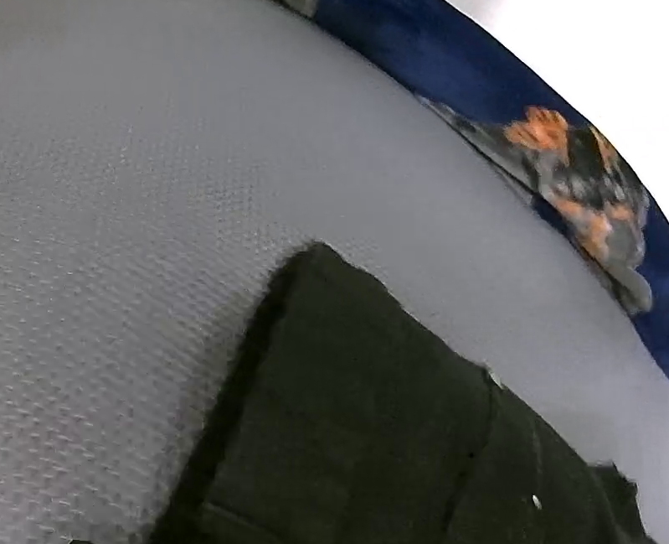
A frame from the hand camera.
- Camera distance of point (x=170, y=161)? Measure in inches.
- Roughly 10.3 in
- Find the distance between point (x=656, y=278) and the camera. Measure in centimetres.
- Roughly 55.8 cm
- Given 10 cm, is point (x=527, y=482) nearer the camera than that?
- No
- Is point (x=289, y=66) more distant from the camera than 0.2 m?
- Yes
